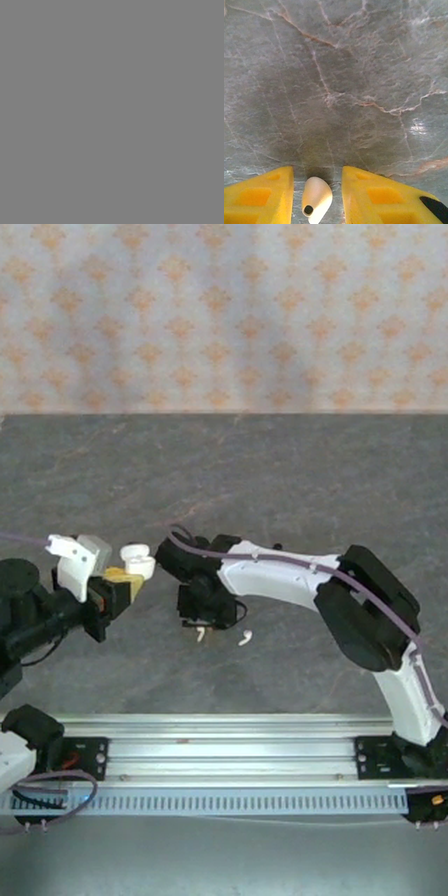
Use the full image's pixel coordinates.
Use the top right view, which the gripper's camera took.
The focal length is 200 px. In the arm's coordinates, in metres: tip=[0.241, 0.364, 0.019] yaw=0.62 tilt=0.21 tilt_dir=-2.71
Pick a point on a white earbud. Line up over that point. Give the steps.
White earbud: pixel (316, 196)
Spot straight below the gripper: (318, 175)
Gap right in the image ≈ 0.001 m
Gap up in the image ≈ -0.004 m
Image right, in the arm's axes = (cos(yaw), sin(yaw)) = (cos(0.62), sin(0.62)) = (0.814, 0.581)
Image up, in the arm's axes = (-sin(yaw), cos(yaw)) = (-0.581, 0.814)
Move = gap right × image right + gap up × image up = 0.001 × (0.814, 0.581) + (-0.004) × (-0.581, 0.814) = (0.003, -0.003) m
Goal = tip + move = (0.241, 0.364) + (0.003, -0.003) = (0.244, 0.361) m
Distance to move = √(0.003² + (-0.003)²) = 0.004 m
Lined up before the move (within 0.02 m)? 0.004 < 0.02, so yes
